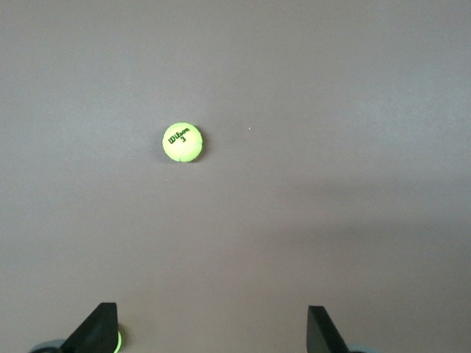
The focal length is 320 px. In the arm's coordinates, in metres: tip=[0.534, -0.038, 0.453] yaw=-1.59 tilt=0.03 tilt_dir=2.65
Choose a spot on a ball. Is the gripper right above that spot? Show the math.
Ball: at (183, 140)
Going straight down, the gripper lands at: (230, 207)
Gap right in the picture ≈ -0.075 m
Gap up in the picture ≈ 0.125 m
Picture right, in the arm's axes = (cos(yaw), sin(yaw)) = (cos(-1.59), sin(-1.59)) = (-0.019, -1.000)
Picture up, in the arm's axes = (-sin(yaw), cos(yaw)) = (1.000, -0.019)
Move = gap right × picture right + gap up × picture up = -0.075 × (-0.019, -1.000) + 0.125 × (1.000, -0.019) = (0.126, 0.073) m
New position = tip + move = (0.534, -0.038) + (0.126, 0.073) = (0.660, 0.035) m
Length of the move = √(0.126² + 0.073²) = 0.146 m
Lined up (within 0.02 m)? 0.146 ≥ 0.02, so no
